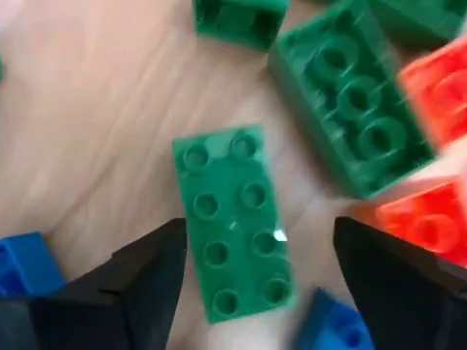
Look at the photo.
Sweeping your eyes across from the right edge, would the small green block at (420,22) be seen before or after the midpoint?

Before.

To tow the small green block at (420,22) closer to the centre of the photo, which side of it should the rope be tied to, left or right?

Left.

